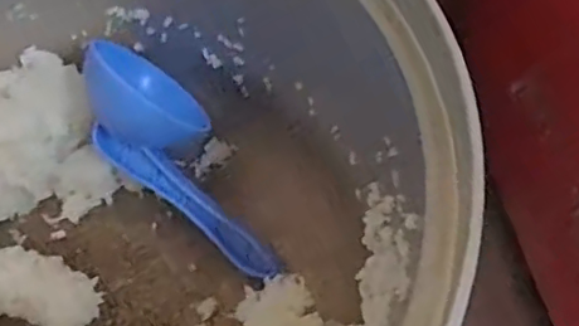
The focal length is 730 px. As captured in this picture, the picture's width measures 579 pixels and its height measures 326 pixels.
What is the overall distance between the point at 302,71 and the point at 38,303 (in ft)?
0.75

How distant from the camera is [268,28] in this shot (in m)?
0.47

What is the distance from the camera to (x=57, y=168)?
54.1 centimetres

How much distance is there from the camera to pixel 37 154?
1.708 feet

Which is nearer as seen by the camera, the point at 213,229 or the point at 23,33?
the point at 213,229

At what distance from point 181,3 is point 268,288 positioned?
0.667ft

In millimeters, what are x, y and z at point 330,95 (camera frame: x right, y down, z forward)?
(26, -43, 461)

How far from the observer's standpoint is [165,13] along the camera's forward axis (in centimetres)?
51.9

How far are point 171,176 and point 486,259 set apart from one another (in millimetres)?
348

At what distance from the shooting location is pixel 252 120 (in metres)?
0.55

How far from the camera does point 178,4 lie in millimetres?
506

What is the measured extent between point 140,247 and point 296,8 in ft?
0.66

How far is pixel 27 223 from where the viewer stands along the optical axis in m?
0.53

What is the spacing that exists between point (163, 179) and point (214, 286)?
8.2 cm

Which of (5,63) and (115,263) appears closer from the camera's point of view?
(115,263)

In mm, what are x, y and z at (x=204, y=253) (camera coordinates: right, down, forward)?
(-59, 63, 509)

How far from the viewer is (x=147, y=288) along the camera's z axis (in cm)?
49.7

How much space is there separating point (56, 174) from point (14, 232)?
0.165 feet

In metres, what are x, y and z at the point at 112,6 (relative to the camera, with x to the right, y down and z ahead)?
(-0.127, -0.112, 0.530)

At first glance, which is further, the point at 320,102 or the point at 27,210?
the point at 27,210

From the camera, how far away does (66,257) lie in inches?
20.14
